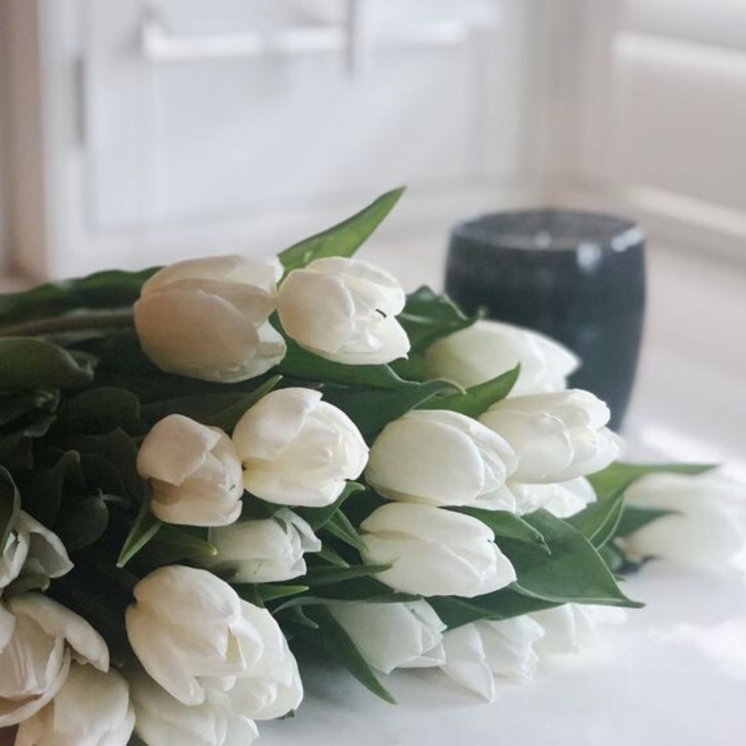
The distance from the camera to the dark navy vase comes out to 1168 millimeters.
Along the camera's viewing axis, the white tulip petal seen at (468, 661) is 912 millimeters out.
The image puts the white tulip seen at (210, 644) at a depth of 799 millimeters.
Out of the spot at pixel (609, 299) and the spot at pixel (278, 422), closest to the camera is the spot at pixel (278, 422).
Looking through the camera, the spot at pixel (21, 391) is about 898 millimeters away.
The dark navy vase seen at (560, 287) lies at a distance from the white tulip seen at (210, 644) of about 419 millimeters.
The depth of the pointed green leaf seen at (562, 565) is 896 millimeters.
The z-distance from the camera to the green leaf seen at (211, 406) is 867 millimeters.
